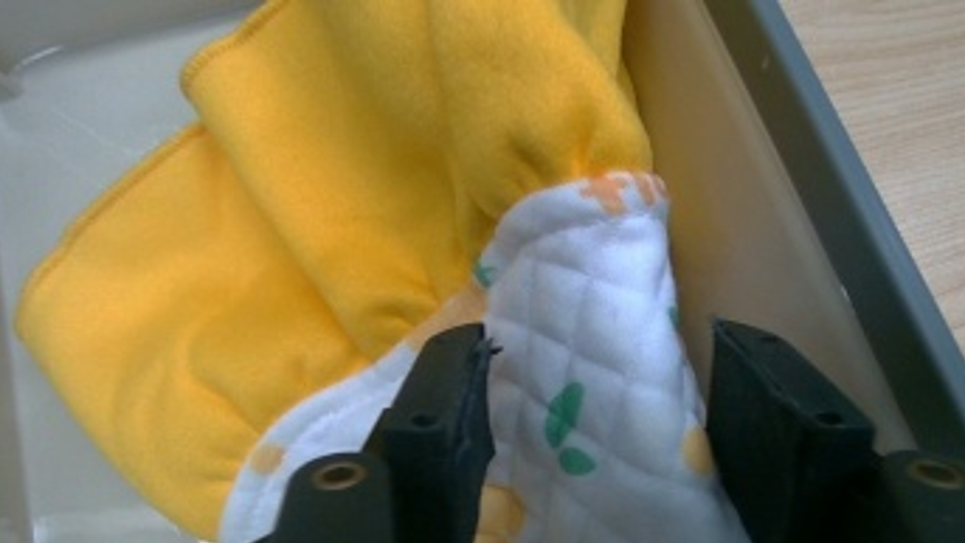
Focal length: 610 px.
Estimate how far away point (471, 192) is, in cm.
9.7
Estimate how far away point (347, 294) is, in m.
0.125
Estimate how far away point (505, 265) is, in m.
0.100
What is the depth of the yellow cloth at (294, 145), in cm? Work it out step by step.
Actual span ≈ 7.3 cm
Edges: (211, 47), (433, 309)
Span in pixels = √((433 − 211)² + (309 − 47)²) = 343 px
Distance = focal length × actual span ÷ span in pixels = 610 × 7.3 ÷ 343 = 13.0 cm
